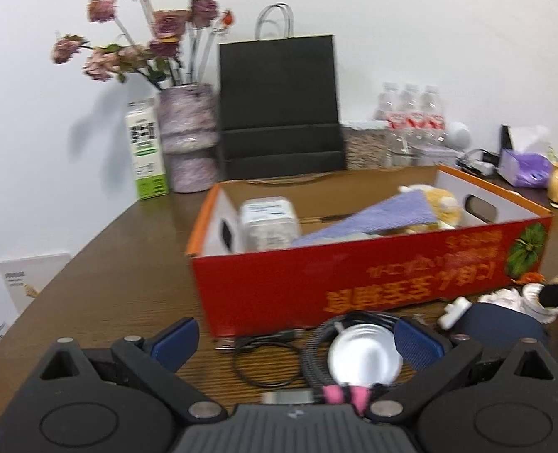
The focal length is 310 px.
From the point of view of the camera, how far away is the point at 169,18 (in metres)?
0.45

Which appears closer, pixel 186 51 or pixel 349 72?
pixel 186 51

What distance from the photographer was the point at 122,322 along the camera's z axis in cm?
24.8

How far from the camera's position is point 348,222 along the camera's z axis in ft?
1.05

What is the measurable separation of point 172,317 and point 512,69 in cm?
109.1

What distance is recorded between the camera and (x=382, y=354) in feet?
0.53

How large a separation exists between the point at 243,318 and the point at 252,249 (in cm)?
13.4

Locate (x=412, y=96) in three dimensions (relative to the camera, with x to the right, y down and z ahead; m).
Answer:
(0.339, -0.345, 0.703)

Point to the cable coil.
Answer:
[324,338]

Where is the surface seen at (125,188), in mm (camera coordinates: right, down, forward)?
(-423, -108, 777)

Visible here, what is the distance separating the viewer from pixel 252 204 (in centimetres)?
37.9

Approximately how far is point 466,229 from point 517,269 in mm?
95

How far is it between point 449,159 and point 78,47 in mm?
888

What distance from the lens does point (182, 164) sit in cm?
65.7

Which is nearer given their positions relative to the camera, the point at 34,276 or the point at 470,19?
the point at 470,19

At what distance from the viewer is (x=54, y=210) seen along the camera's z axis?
0.78m

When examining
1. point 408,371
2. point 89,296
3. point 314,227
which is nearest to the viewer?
point 408,371

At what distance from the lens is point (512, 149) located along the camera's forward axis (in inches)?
22.74
